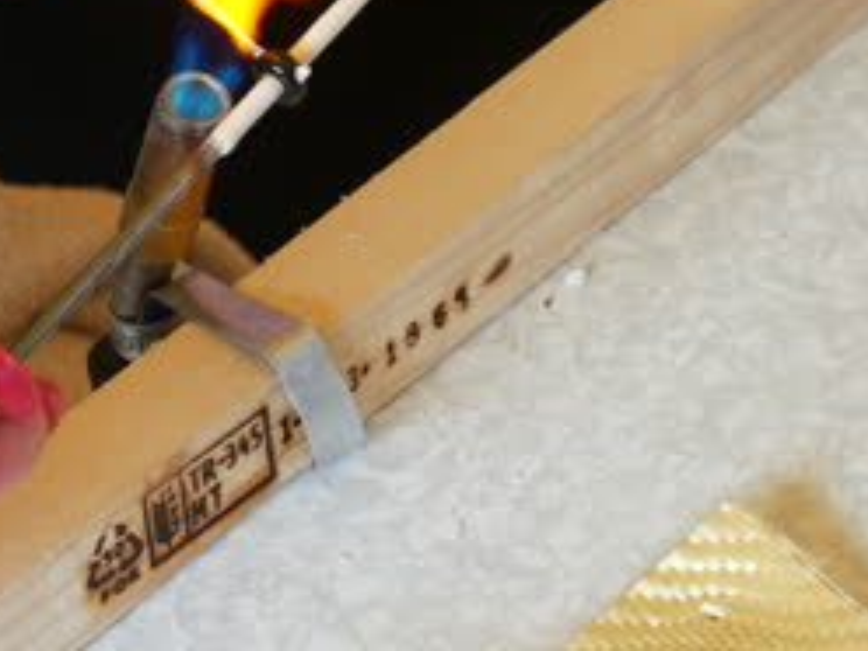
The straight-line distance between point (x=799, y=43) and the metal clamp at (x=281, y=358) is 21 cm.
The straight-line distance between point (x=852, y=117) and point (x=838, y=40) is 3 cm.
The distance from the camera to the metal clamp at (x=281, y=358) comes out to 78 cm.
Point (x=838, y=40) is at a depth of 90 cm.
The z-distance from the camera to point (x=813, y=229) is 84 cm.
